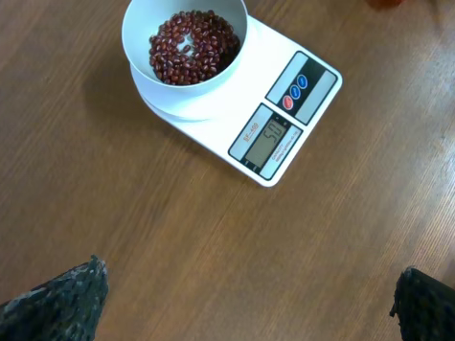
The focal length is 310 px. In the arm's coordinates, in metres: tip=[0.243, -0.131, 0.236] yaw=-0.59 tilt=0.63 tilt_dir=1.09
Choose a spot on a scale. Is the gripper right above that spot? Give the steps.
Scale: at (252, 123)
Spot straight below the gripper: (273, 241)
Gap right in the picture ~ -0.022 m
Gap up in the picture ~ 0.126 m
Picture right, in the arm's axes = (cos(yaw), sin(yaw)) = (cos(-0.59), sin(-0.59)) = (0.831, -0.556)
Picture up, in the arm's axes = (-sin(yaw), cos(yaw)) = (0.556, 0.831)
Move = gap right * picture right + gap up * picture up = -0.022 * (0.831, -0.556) + 0.126 * (0.556, 0.831) = (0.052, 0.117) m
Target = tip + move = (0.243, -0.131) + (0.052, 0.117) = (0.295, -0.014) m
Length of the move = sqrt(0.052**2 + 0.117**2) = 0.128 m
Lined up (within 0.02 m)? 0.128 >= 0.02, so no
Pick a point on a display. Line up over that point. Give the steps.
Display: at (273, 132)
Spot straight below the gripper: (273, 241)
Gap right in the picture ~ 0.001 m
Gap up in the picture ~ 0.116 m
Picture right, in the arm's axes = (cos(yaw), sin(yaw)) = (cos(-0.59), sin(-0.59)) = (0.831, -0.556)
Picture up, in the arm's axes = (-sin(yaw), cos(yaw)) = (0.556, 0.831)
Move = gap right * picture right + gap up * picture up = 0.001 * (0.831, -0.556) + 0.116 * (0.556, 0.831) = (0.065, 0.096) m
Target = tip + move = (0.243, -0.131) + (0.065, 0.096) = (0.308, -0.035) m
Length of the move = sqrt(0.065**2 + 0.096**2) = 0.116 m
Already lined up (within 0.02 m)? 0.116 >= 0.02, so no
